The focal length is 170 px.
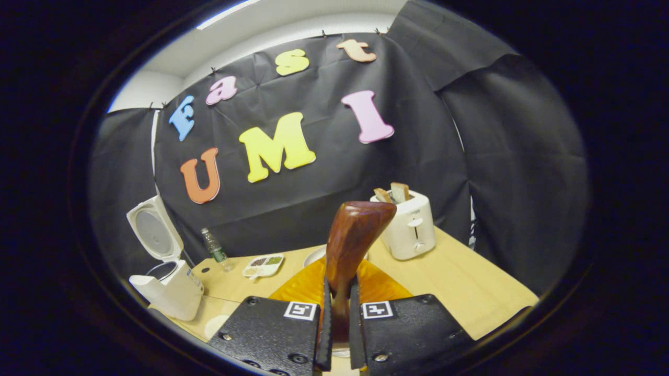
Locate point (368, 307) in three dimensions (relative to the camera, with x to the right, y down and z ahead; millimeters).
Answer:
(15, 63, 61)

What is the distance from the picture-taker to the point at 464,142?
0.62m

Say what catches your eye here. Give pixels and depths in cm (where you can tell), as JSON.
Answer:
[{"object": "white rice cooker", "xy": [167, 284]}, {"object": "bottle", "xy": [214, 248], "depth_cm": 50.4}, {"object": "small divided tray", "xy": [264, 265], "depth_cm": 52.2}, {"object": "white toaster", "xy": [407, 224], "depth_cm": 35.6}, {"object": "brown wooden spoon", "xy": [355, 240], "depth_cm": 8.1}]

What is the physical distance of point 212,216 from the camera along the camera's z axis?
718 mm

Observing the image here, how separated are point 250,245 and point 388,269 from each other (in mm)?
696

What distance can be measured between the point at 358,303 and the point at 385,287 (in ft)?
0.08

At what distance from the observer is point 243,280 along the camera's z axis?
44.4 cm

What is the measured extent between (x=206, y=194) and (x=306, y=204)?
1.894ft

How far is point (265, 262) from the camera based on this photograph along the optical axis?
54.9 cm

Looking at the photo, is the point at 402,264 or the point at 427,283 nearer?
the point at 427,283

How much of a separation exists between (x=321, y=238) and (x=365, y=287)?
2.349 ft

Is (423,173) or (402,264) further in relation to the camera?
(423,173)

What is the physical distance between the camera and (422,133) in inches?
27.15

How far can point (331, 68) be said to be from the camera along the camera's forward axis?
677 mm

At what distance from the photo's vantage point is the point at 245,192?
2.402 ft

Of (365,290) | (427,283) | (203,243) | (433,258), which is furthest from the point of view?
(203,243)

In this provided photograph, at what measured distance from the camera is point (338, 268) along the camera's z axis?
88mm

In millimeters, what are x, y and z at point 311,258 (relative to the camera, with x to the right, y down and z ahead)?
(-84, 253, 510)
